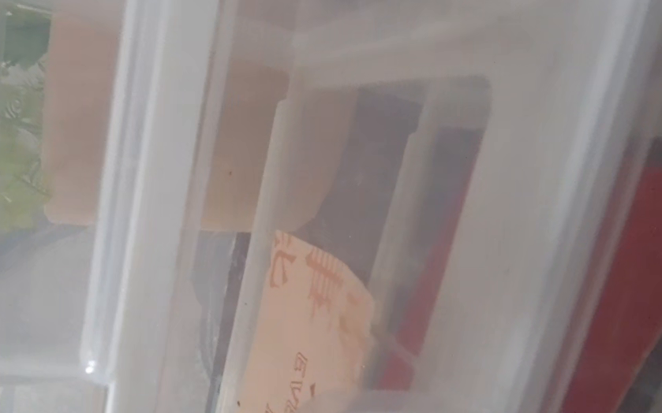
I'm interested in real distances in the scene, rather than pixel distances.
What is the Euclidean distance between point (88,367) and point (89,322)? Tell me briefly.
Roughly 0.006 m.
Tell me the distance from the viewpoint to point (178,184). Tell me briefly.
The camera is 0.071 m from point (178,184).
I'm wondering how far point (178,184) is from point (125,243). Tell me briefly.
0.011 m or so.
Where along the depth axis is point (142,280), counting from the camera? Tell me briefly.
It's roughly 0.070 m from the lens.
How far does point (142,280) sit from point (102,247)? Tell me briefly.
Straight line: 0.008 m.
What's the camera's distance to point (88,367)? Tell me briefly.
Looks like 0.071 m.
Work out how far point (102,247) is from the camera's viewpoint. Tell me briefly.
0.072 m, roughly.
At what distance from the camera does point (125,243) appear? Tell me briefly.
Roughly 0.070 m from the viewpoint.
